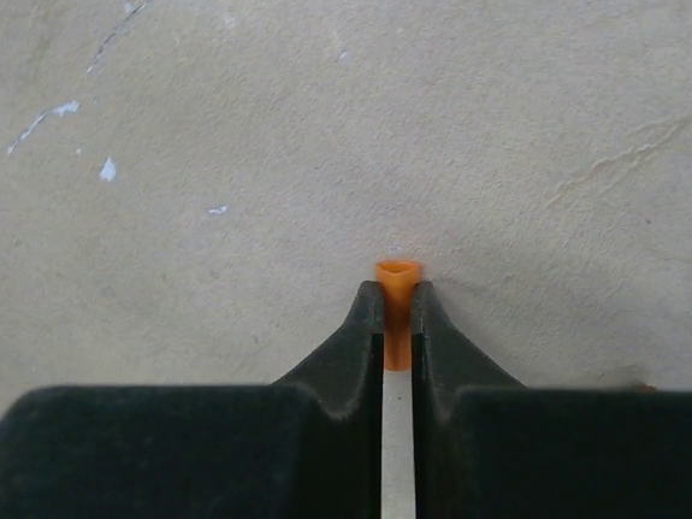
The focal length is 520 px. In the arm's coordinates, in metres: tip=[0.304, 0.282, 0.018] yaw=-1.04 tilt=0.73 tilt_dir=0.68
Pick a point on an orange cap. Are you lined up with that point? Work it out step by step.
Orange cap: at (400, 272)
Spot straight below the gripper: (401, 287)
Gap right in the image ≈ 0.001 m
Gap up in the image ≈ 0.005 m
Image right, in the arm's axes = (cos(yaw), sin(yaw)) = (cos(-1.04), sin(-1.04)) = (0.506, -0.862)
Image up, in the arm's axes = (-sin(yaw), cos(yaw)) = (0.862, 0.506)
Move = gap right × image right + gap up × image up = 0.001 × (0.506, -0.862) + 0.005 × (0.862, 0.506) = (0.005, 0.002) m
Target = tip + move = (0.304, 0.282) + (0.005, 0.002) = (0.309, 0.284) m
Length of the move = √(0.005² + 0.002²) = 0.005 m
Lined up (within 0.02 m)? 0.005 < 0.02, so yes
